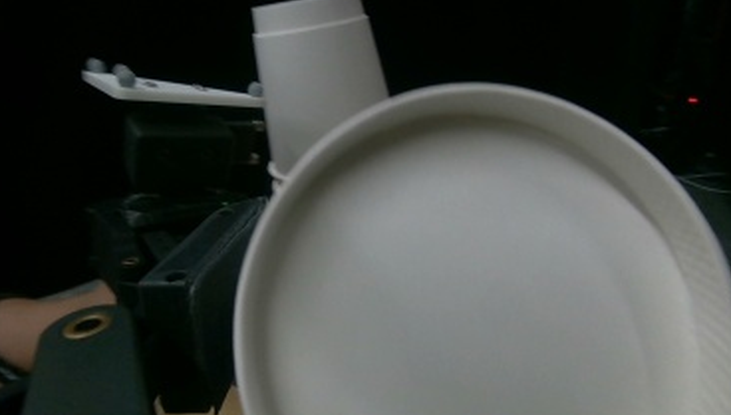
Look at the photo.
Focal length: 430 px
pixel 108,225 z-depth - 0.183 meters
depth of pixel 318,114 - 0.235 meters
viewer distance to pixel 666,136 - 1.685 meters
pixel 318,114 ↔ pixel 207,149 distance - 0.063 meters
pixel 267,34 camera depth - 0.232 meters
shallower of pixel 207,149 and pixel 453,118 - pixel 453,118
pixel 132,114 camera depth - 0.186 meters
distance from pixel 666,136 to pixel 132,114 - 2.010 meters
